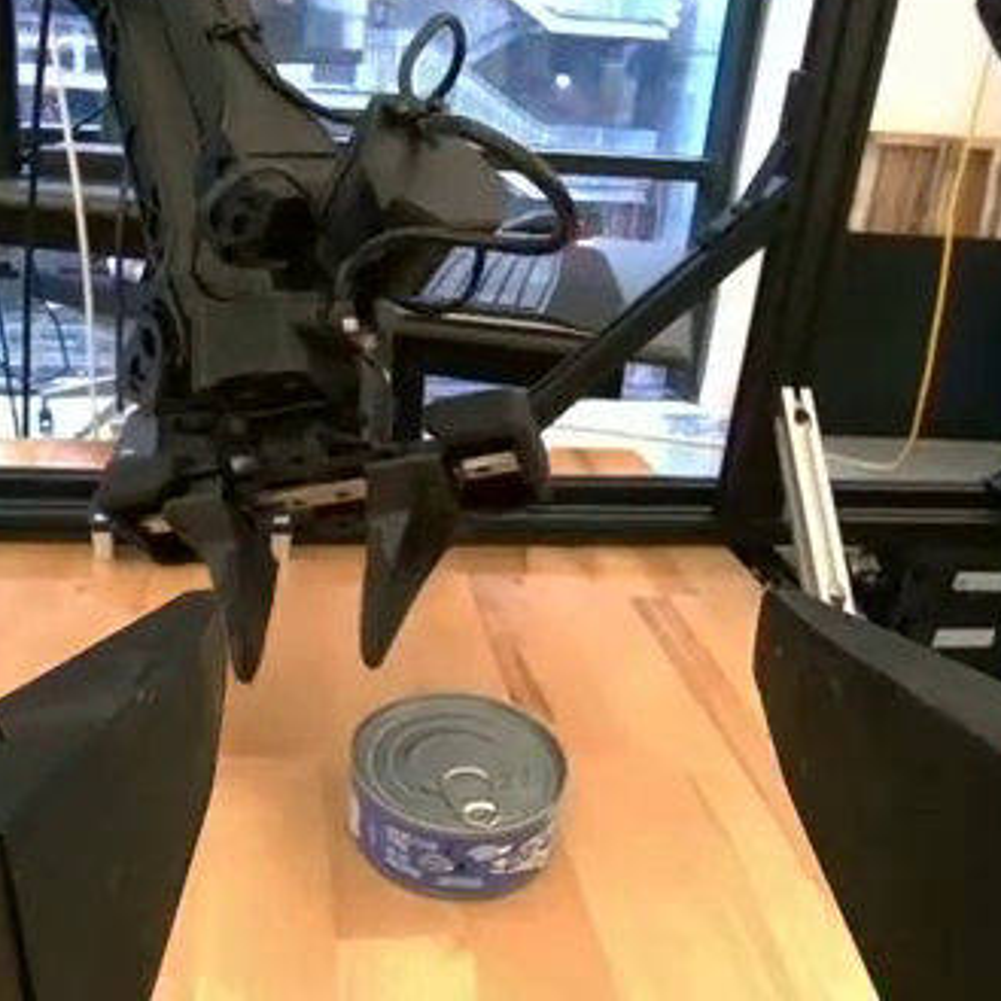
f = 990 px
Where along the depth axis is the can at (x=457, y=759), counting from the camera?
40.2 cm.
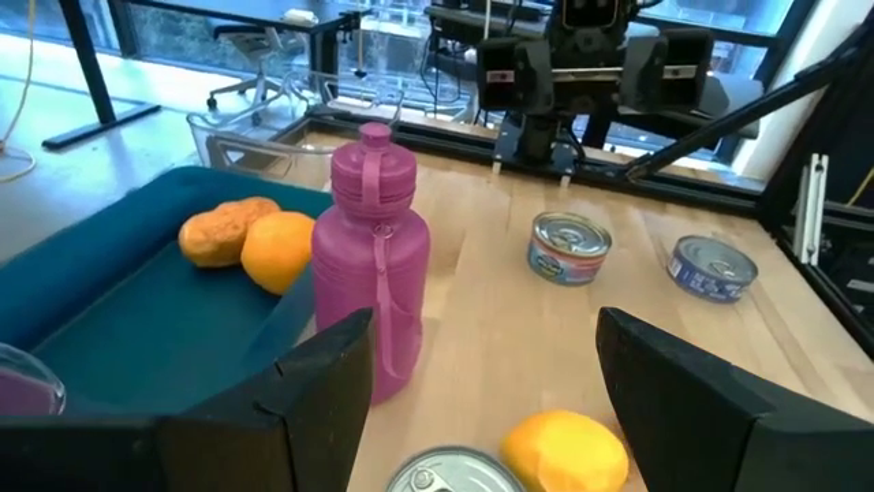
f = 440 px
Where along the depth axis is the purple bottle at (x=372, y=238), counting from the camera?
24.8 cm.
